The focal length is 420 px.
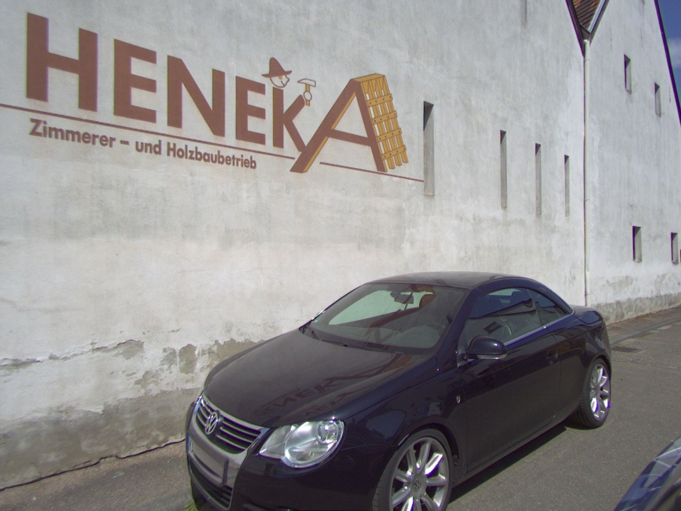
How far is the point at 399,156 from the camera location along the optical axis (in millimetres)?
5315

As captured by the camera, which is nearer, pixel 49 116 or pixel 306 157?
pixel 49 116

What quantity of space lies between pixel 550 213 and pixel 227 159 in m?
6.52

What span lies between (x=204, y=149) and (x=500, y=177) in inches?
196

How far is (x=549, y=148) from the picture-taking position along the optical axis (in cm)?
807

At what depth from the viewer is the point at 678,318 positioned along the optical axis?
1111cm

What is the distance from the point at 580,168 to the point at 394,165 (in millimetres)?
5740

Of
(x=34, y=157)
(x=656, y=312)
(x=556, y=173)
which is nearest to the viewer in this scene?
(x=34, y=157)

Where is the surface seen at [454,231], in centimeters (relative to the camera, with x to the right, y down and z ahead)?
(163, -34, 610)

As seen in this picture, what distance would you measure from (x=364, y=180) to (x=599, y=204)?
716 cm

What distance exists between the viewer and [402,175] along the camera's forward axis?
540 cm

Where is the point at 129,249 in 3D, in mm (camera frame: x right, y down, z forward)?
(-1666, -44, 3282)

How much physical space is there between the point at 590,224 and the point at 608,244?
3.95ft

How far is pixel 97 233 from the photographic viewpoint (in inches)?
124

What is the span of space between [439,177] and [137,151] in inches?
156

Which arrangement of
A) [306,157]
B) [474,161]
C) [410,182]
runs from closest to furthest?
[306,157], [410,182], [474,161]

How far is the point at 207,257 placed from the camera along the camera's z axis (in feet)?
12.2

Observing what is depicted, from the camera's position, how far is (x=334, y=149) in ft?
15.5

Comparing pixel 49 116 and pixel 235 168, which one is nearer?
pixel 49 116

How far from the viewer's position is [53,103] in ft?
9.83

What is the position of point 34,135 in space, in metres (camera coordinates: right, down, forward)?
(-2.16, -0.82, 2.91)

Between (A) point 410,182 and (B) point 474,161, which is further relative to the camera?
(B) point 474,161

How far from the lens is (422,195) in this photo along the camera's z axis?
5.67 meters
